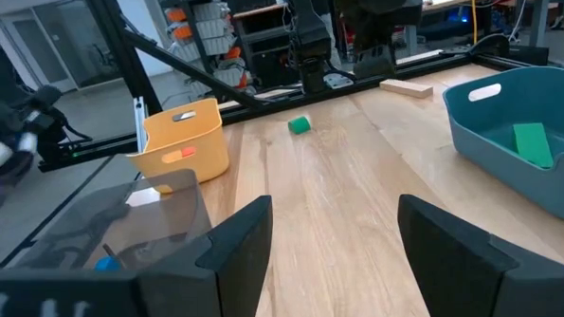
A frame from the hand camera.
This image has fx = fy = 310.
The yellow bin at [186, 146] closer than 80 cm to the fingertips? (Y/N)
Y
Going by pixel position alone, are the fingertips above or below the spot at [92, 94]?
below
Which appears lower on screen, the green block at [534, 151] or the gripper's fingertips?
the gripper's fingertips
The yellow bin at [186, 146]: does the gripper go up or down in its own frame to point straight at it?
down
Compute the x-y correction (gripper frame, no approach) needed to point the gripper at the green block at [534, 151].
24.5 cm to the right, 6.1 cm down
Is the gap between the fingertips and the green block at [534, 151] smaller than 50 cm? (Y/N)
Y
